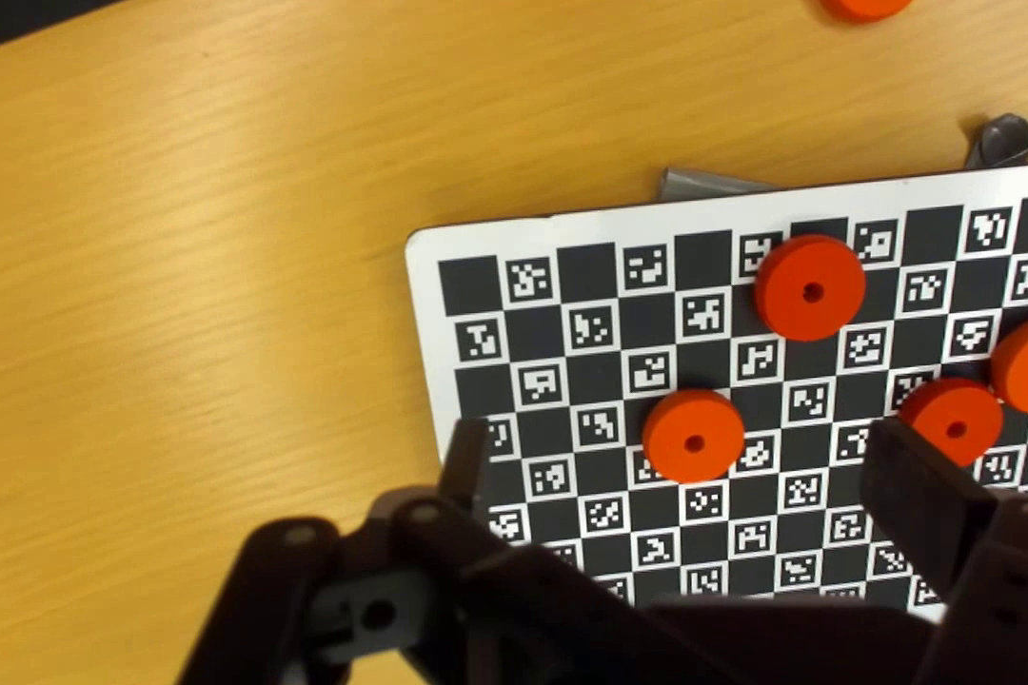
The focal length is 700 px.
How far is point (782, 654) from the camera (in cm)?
8.7
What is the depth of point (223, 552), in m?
0.288
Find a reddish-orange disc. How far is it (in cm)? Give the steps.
Pixel: (813, 277)
Edges: (755, 288), (864, 288)
Size in pixels = 864 - 755 = 109 px
Actual size ≈ 3.7 cm
Distance from the camera = focal length × actual size / size in pixels = 700 × 3.7 / 109 = 23.8 cm
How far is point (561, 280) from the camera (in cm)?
23.9
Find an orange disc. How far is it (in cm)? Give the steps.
Pixel: (694, 424)
Edges: (642, 436), (743, 436)
Size in pixels = 743 - 642 = 101 px
Actual size ≈ 3.7 cm
Distance from the camera = focal length × actual size / size in pixels = 700 × 3.7 / 101 = 25.6 cm
